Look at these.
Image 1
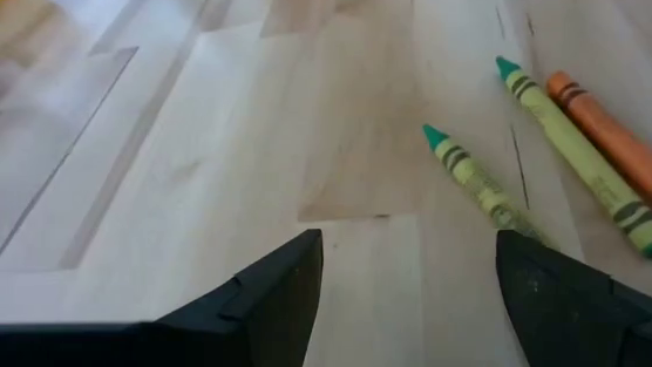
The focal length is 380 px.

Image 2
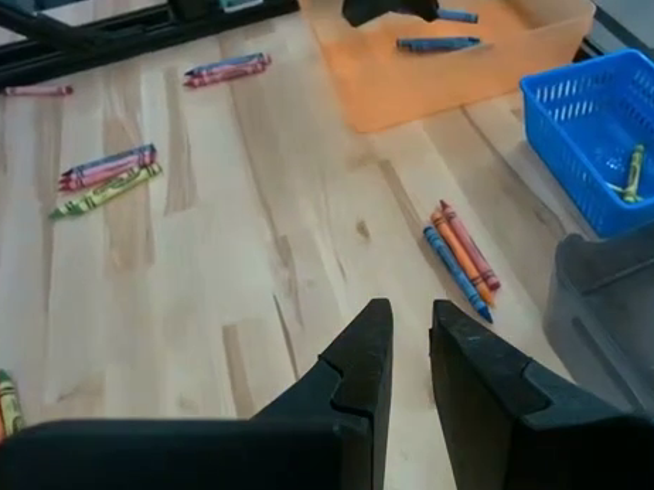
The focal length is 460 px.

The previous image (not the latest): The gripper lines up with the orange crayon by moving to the right.
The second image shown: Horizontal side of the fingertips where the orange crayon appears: right
